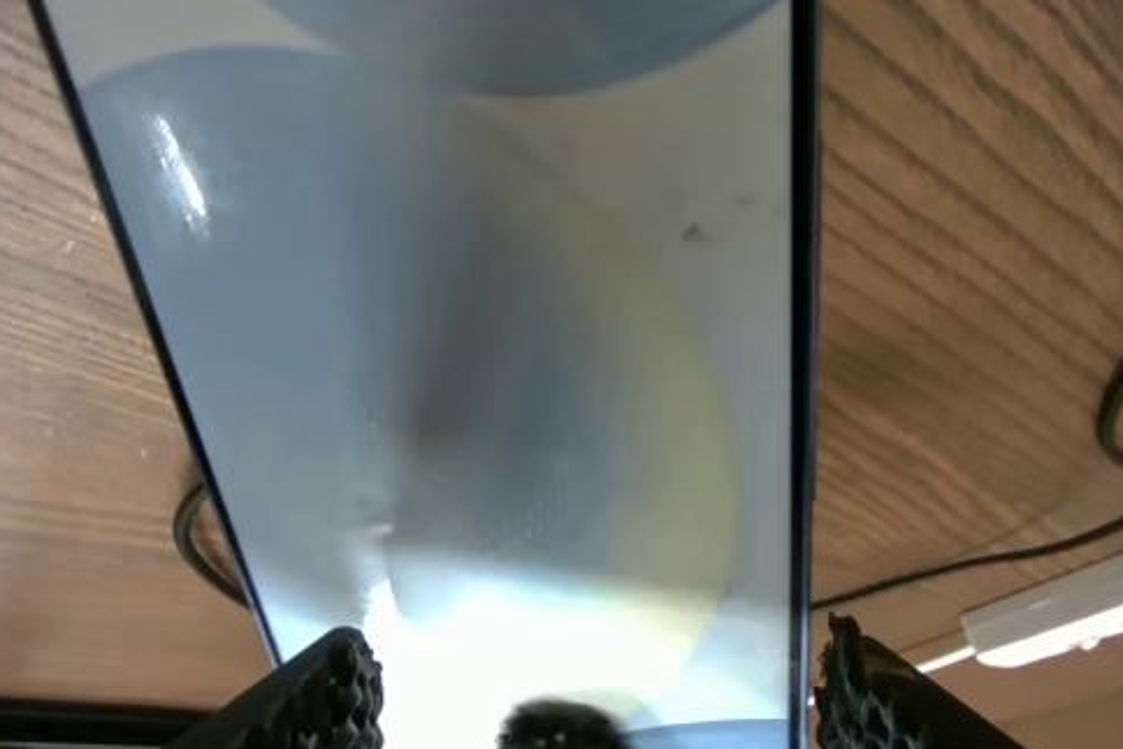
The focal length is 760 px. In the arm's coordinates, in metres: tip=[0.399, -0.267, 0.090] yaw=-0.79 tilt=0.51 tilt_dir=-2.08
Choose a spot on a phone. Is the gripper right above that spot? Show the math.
Phone: at (458, 182)
Spot straight below the gripper: (600, 666)
Offset right in the picture ≈ -0.009 m
Offset up in the picture ≈ 0.055 m
Picture right, in the arm's axes = (cos(yaw), sin(yaw)) = (cos(-0.79), sin(-0.79)) = (0.704, -0.710)
Picture up, in the arm's axes = (-sin(yaw), cos(yaw)) = (0.710, 0.704)
Move = offset right × picture right + offset up × picture up = -0.009 × (0.704, -0.710) + 0.055 × (0.710, 0.704) = (0.033, 0.045) m
Target = tip + move = (0.399, -0.267) + (0.033, 0.045) = (0.432, -0.222) m
Distance to move = √(0.033² + 0.045²) = 0.056 m
Lined up (within 0.02 m)? 0.056 ≥ 0.02, so no
